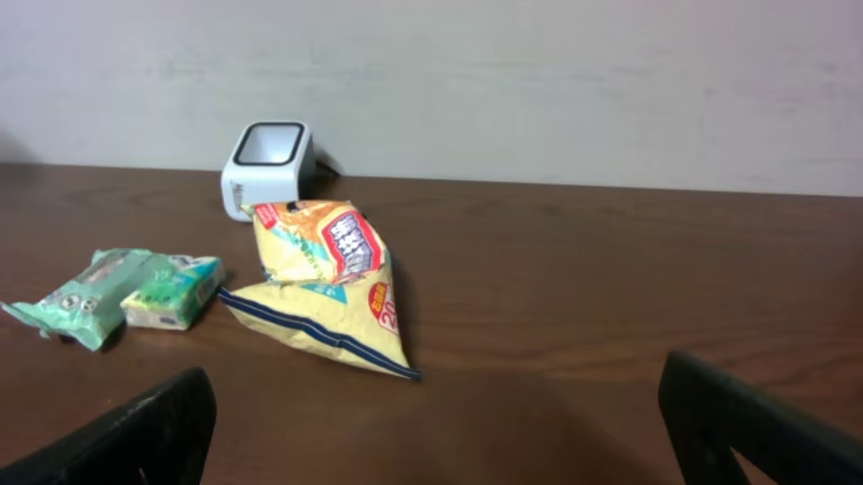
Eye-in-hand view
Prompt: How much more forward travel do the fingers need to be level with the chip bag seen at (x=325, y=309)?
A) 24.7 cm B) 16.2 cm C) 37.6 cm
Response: B

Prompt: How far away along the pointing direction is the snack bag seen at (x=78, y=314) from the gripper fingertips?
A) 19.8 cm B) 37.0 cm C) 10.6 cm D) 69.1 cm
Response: A

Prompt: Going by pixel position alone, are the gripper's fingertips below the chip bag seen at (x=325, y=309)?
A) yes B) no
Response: A

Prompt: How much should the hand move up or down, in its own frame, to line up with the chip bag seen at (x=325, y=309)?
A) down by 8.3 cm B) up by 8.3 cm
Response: A

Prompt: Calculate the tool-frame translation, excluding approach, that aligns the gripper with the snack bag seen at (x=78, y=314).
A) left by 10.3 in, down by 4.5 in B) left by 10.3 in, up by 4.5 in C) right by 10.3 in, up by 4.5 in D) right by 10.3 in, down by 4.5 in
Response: A

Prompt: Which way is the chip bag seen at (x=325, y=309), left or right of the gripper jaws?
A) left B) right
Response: A

